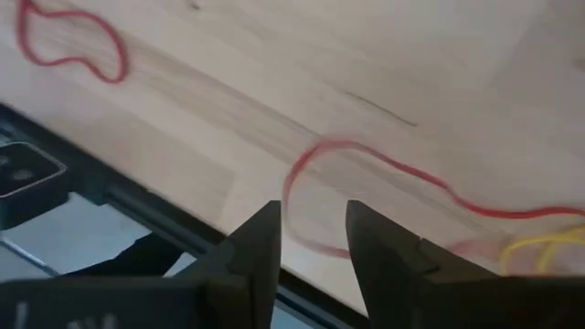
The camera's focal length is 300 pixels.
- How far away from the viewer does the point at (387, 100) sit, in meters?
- 0.141 meters
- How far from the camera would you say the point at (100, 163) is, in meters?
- 0.213 meters
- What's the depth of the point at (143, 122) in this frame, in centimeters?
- 18.9 centimeters
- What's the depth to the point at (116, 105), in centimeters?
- 19.0 centimeters
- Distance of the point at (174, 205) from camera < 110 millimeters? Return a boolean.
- False
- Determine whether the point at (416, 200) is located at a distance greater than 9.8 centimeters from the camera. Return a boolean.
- True
